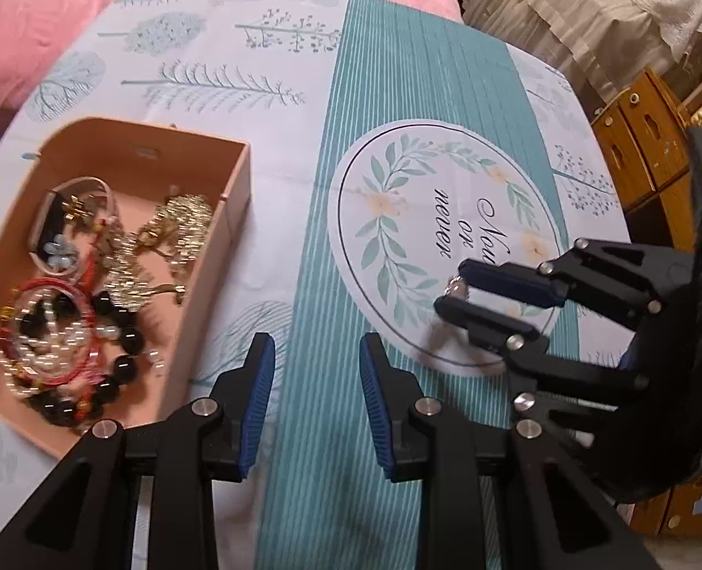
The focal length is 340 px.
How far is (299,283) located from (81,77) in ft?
0.931

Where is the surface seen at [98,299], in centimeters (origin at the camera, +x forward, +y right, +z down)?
(14.6, -13.4, 1.1)

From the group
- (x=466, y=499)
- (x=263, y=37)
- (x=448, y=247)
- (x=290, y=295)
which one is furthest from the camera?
(x=263, y=37)

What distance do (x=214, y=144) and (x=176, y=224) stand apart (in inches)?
1.86

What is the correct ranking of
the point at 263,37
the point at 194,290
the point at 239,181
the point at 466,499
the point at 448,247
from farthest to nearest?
1. the point at 263,37
2. the point at 448,247
3. the point at 239,181
4. the point at 194,290
5. the point at 466,499

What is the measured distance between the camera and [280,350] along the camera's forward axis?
182 mm

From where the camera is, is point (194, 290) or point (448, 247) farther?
point (448, 247)

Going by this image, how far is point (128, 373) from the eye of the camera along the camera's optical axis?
0.450 feet

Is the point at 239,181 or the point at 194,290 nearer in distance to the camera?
the point at 194,290

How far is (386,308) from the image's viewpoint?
20.5cm

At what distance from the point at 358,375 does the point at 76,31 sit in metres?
0.769

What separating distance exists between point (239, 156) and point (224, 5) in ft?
0.868

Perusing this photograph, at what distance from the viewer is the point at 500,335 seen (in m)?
0.146

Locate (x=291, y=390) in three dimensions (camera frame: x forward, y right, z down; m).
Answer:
(0.178, -0.031, 0.058)

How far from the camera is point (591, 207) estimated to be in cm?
29.6

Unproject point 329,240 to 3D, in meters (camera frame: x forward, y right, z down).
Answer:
(0.208, -0.013, -0.027)

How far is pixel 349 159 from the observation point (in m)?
0.230

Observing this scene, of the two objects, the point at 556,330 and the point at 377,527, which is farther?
the point at 556,330

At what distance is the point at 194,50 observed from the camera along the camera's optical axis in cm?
23.0

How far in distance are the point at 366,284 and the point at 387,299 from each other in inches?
0.63

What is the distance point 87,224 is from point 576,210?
0.413 m

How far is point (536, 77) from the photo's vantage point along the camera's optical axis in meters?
0.354

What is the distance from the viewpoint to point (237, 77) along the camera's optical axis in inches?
9.05
